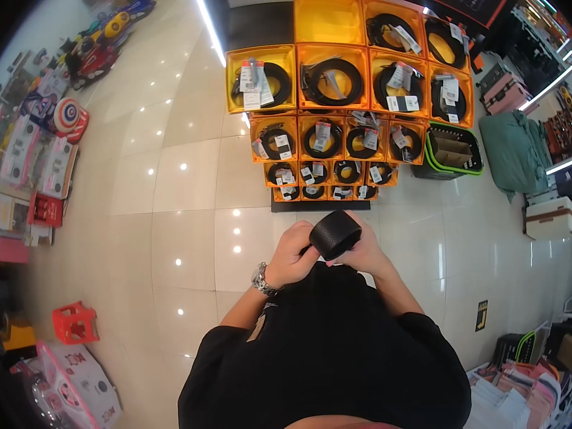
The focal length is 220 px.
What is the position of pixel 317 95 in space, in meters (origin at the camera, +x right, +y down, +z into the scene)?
(0.062, -0.249, 0.408)

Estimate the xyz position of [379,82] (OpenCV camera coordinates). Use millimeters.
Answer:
(199, -289, 387)

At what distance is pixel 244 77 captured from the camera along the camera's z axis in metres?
0.39

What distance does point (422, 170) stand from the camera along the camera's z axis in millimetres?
1500

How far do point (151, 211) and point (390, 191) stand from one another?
6.562 ft

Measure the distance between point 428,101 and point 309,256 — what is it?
1.449ft

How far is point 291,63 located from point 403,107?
10.32 inches

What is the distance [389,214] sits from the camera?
4.860ft

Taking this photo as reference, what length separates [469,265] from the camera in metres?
1.44

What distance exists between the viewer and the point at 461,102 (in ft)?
1.19

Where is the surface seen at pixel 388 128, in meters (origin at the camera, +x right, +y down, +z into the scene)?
(0.333, -0.290, 0.633)

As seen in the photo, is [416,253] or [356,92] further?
[416,253]

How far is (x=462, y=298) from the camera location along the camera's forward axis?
136.1 centimetres

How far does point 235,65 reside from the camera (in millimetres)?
418

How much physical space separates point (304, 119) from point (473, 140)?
1.47 metres

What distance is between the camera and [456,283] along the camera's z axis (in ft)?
4.57

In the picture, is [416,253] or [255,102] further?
[416,253]

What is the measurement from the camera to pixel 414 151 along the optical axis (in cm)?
67.1

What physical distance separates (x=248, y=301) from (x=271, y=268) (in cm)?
8.6

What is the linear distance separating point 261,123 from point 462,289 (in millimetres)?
2022
